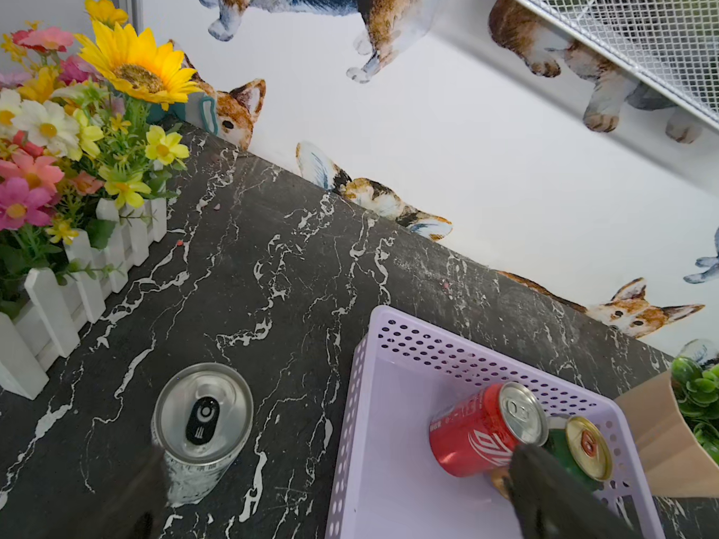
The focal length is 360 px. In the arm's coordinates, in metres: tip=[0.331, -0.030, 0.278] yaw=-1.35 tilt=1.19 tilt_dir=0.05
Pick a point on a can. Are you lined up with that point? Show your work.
Can: pixel (202, 421)
Where the gripper would land, going straight down: (216, 537)
Gap right in the picture ≈ -0.035 m
Gap up in the picture ≈ 0.042 m
Picture right, in the arm's axes = (cos(yaw), sin(yaw)) = (cos(-1.35), sin(-1.35)) = (0.219, -0.976)
Picture up, in the arm's axes = (-sin(yaw), cos(yaw)) = (0.976, 0.219)
Move = gap right × picture right + gap up × picture up = -0.035 × (0.219, -0.976) + 0.042 × (0.976, 0.219) = (0.033, 0.043) m
Goal = tip + move = (0.331, -0.030) + (0.033, 0.043) = (0.364, 0.013) m
Distance to move = √(0.033² + 0.043²) = 0.054 m
Lined up (within 0.02 m)? 0.054 ≥ 0.02, so no
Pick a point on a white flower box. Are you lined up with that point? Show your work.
White flower box: pixel (0, 350)
Where the gripper would land, going straight down: (216, 537)
Gap right in the picture ≈ -0.165 m
Gap up in the picture ≈ 0.085 m
Picture right, in the arm's axes = (cos(yaw), sin(yaw)) = (cos(-1.35), sin(-1.35)) = (0.219, -0.976)
Picture up, in the arm's axes = (-sin(yaw), cos(yaw)) = (0.976, 0.219)
Move = gap right × picture right + gap up × picture up = -0.165 × (0.219, -0.976) + 0.085 × (0.976, 0.219) = (0.047, 0.180) m
Goal = tip + move = (0.331, -0.030) + (0.047, 0.180) = (0.378, 0.150) m
Distance to move = √(0.047² + 0.180²) = 0.186 m
Lined up (within 0.02 m)? 0.186 ≥ 0.02, so no
